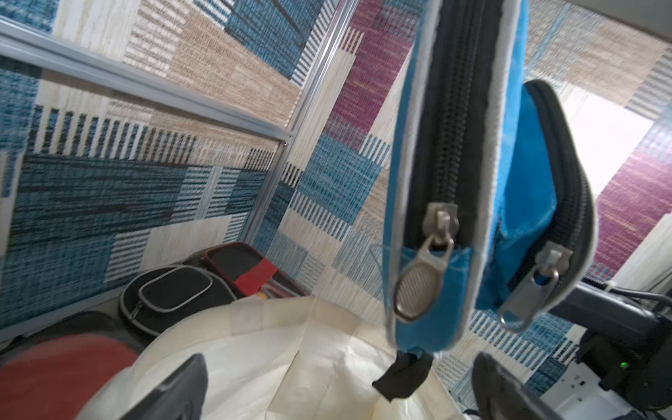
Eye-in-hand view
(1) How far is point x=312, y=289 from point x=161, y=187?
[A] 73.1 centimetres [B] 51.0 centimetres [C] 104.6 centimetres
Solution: [B] 51.0 centimetres
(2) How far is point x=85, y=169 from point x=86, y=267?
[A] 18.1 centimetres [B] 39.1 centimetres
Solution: [A] 18.1 centimetres
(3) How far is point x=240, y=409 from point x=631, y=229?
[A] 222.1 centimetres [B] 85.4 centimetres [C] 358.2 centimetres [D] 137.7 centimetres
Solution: [B] 85.4 centimetres
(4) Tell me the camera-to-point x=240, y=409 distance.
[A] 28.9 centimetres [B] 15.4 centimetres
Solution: [A] 28.9 centimetres
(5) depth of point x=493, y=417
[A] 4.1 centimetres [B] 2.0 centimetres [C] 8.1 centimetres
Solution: [C] 8.1 centimetres
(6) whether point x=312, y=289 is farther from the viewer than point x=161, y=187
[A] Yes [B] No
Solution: [A] Yes
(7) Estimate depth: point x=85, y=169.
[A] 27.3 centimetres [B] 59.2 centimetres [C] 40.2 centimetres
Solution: [C] 40.2 centimetres
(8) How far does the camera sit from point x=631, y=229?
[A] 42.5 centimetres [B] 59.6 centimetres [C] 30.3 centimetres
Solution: [B] 59.6 centimetres
